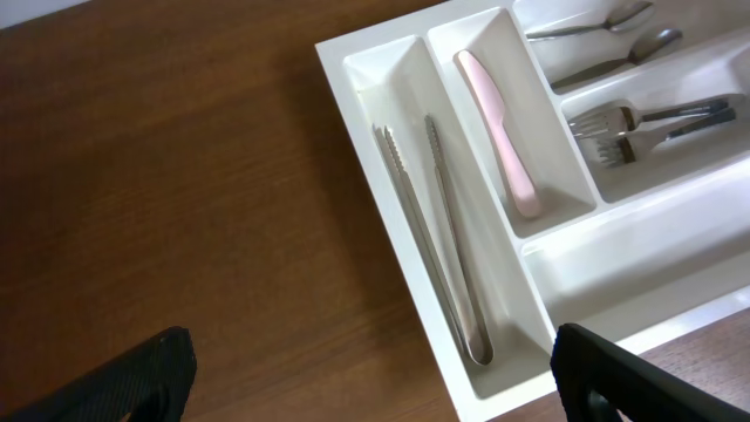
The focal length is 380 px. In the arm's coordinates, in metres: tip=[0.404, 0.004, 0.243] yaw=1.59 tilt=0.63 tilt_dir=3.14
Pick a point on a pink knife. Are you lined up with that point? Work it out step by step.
Pink knife: pixel (483, 87)
Going straight down, the gripper lands at: (370, 296)
Offset right in the image ≈ 0.108 m
Offset up in the image ≈ 0.201 m
Image right, in the arm's axes = (cos(yaw), sin(yaw)) = (cos(1.59), sin(1.59)) = (-0.019, 1.000)
Image up, in the arm's axes = (-sin(yaw), cos(yaw)) = (-1.000, -0.019)
Move = offset right × image right + offset up × image up = 0.108 × (-0.019, 1.000) + 0.201 × (-1.000, -0.019) = (-0.203, 0.104) m
New position = tip + move = (0.404, 0.004) + (-0.203, 0.104) = (0.201, 0.108) m
Distance to move = √((-0.203)² + 0.104²) = 0.228 m
Lined up (within 0.02 m)? 0.228 ≥ 0.02, so no
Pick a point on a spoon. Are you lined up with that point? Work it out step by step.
Spoon: pixel (660, 40)
Going straight down, the gripper lands at: (370, 296)
Offset right in the image ≈ 0.287 m
Offset up in the image ≈ 0.252 m
Image right, in the arm's axes = (cos(yaw), sin(yaw)) = (cos(1.59), sin(1.59)) = (-0.019, 1.000)
Image up, in the arm's axes = (-sin(yaw), cos(yaw)) = (-1.000, -0.019)
Move = offset right × image right + offset up × image up = 0.287 × (-0.019, 1.000) + 0.252 × (-1.000, -0.019) = (-0.257, 0.282) m
New position = tip + move = (0.404, 0.004) + (-0.257, 0.282) = (0.147, 0.286) m
Distance to move = √((-0.257)² + 0.282²) = 0.382 m
Lined up (within 0.02 m)? 0.382 ≥ 0.02, so no
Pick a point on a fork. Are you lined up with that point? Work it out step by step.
Fork: pixel (626, 150)
Going straight down, the gripper lands at: (370, 296)
Offset right in the image ≈ 0.250 m
Offset up in the image ≈ 0.141 m
Image right, in the arm's axes = (cos(yaw), sin(yaw)) = (cos(1.59), sin(1.59)) = (-0.019, 1.000)
Image up, in the arm's axes = (-sin(yaw), cos(yaw)) = (-1.000, -0.019)
Move = offset right × image right + offset up × image up = 0.250 × (-0.019, 1.000) + 0.141 × (-1.000, -0.019) = (-0.146, 0.247) m
New position = tip + move = (0.404, 0.004) + (-0.146, 0.247) = (0.258, 0.251) m
Distance to move = √((-0.146)² + 0.247²) = 0.287 m
Lined up (within 0.02 m)? 0.287 ≥ 0.02, so no
